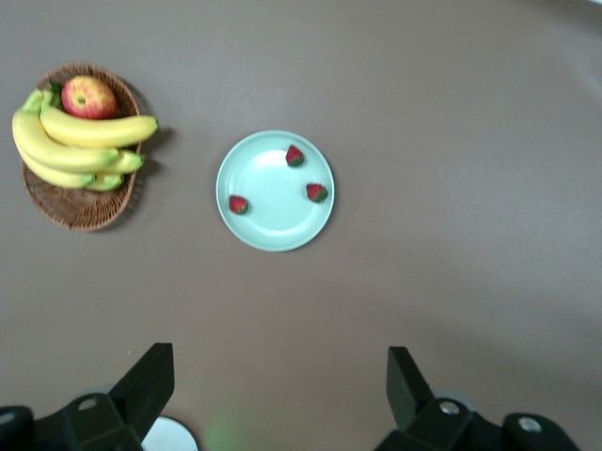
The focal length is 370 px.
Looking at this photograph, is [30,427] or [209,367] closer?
[30,427]

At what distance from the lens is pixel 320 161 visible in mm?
600

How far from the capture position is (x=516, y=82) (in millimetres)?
575

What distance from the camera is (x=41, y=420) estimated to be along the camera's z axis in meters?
0.105

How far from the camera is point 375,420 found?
0.682m

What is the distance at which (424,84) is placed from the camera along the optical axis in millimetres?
586

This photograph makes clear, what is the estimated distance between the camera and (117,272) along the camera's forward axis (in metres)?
0.677

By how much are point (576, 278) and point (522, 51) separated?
38.7 centimetres

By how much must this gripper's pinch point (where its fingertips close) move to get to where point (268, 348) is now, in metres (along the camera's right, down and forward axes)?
(-0.055, 0.158, 0.512)

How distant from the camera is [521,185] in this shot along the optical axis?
59.9 centimetres

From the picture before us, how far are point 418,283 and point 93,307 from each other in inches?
23.91

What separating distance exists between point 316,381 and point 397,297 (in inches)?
8.63

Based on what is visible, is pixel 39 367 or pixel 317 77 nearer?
pixel 317 77

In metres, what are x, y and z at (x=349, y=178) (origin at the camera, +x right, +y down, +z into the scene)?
(0.077, -0.086, 0.619)

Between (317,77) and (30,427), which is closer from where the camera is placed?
(30,427)

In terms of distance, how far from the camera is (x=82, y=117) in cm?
56.8

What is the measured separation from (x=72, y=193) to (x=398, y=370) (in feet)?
2.289

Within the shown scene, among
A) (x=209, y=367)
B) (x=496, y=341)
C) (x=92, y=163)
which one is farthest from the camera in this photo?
(x=209, y=367)

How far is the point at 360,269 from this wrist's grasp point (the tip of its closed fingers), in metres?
0.489

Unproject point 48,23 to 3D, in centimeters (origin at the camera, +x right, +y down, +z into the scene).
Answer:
(-43.4, -35.0, 61.6)

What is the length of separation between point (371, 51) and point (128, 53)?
1.337 ft

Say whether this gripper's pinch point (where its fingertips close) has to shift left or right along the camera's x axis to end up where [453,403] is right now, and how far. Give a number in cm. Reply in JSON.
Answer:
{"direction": "right", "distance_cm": 5.4}

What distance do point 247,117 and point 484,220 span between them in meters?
0.436

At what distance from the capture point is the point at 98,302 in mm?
690

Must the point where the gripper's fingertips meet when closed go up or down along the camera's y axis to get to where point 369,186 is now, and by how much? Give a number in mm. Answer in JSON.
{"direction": "up", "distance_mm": 135}

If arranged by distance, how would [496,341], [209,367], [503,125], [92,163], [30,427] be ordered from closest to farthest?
[30,427]
[92,163]
[503,125]
[496,341]
[209,367]

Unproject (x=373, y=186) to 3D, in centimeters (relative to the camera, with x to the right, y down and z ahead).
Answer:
(11.8, -7.3, 61.8)
